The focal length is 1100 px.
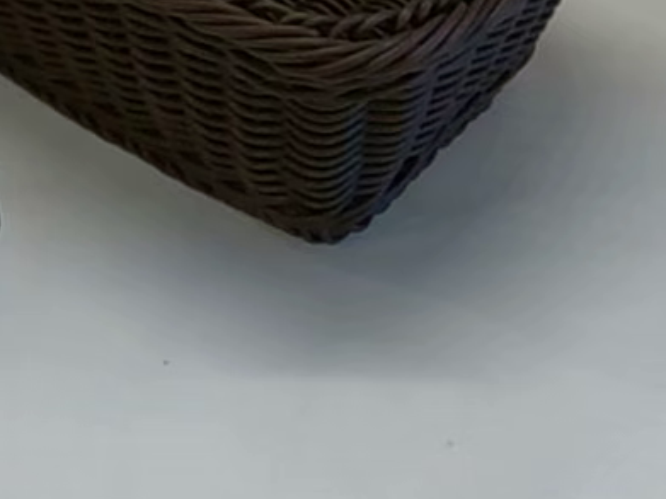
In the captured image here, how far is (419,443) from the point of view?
0.309m

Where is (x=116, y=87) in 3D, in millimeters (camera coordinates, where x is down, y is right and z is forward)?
(-53, -71, 360)

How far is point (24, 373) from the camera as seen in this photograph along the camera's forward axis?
1.051ft

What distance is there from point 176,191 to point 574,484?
165 millimetres

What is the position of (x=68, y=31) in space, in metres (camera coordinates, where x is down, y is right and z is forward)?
(-0.071, -0.086, 0.353)

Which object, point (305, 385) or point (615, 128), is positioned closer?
point (305, 385)

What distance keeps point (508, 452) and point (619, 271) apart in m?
0.083

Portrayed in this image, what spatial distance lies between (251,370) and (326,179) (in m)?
0.061

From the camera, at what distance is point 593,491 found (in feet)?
0.981

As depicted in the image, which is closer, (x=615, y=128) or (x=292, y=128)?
(x=292, y=128)

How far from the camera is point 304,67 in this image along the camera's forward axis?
28.4 centimetres

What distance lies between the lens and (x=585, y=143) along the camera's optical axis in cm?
40.1

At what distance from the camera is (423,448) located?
307 mm

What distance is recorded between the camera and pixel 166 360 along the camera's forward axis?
0.326 m

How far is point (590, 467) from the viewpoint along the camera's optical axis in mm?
304

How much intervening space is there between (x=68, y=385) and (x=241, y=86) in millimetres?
100

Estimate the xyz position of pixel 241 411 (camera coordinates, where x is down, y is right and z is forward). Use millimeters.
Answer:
(46, -26, 314)

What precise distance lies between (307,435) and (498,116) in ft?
0.522

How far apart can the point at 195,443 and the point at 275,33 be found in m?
0.115

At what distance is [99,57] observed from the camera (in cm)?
35.5
